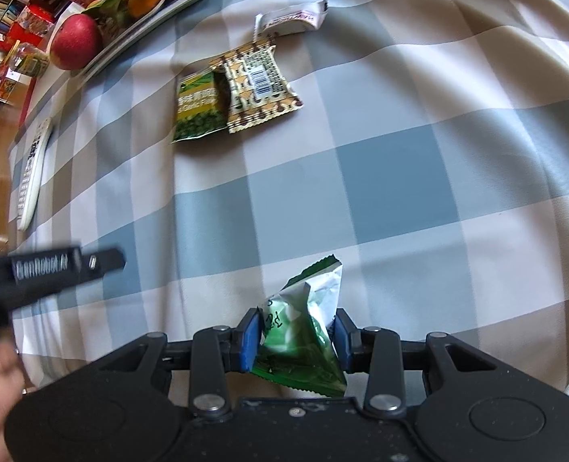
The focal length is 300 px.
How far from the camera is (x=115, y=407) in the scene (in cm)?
4.8

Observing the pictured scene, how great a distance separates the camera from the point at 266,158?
20.2cm

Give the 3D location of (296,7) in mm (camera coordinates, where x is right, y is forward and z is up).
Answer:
(7, 191, 179)

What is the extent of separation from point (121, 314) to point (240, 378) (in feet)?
0.486

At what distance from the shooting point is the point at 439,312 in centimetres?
15.0

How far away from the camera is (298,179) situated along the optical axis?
19.1cm

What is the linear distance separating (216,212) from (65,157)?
29.1 centimetres

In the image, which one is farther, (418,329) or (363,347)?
(418,329)

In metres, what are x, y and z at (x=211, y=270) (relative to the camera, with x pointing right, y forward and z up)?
(-0.051, 0.204, -0.027)

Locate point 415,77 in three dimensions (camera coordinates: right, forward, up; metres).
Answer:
(0.084, 0.165, 0.102)

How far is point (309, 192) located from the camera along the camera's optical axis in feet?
0.615

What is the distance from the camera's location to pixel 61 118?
1.151ft

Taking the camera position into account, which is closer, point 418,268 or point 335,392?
point 335,392

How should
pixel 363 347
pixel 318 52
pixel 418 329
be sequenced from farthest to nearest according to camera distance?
pixel 318 52
pixel 418 329
pixel 363 347

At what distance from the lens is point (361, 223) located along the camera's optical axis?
173mm

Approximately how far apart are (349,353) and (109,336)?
263 mm

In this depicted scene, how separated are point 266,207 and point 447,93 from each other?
141 millimetres

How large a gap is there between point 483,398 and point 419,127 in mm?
160

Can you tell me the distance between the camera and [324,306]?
119 millimetres

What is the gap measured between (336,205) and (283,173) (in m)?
0.042

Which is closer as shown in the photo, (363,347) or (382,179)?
(363,347)

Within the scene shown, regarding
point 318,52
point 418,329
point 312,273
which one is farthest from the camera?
point 318,52

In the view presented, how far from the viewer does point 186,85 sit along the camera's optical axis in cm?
21.2
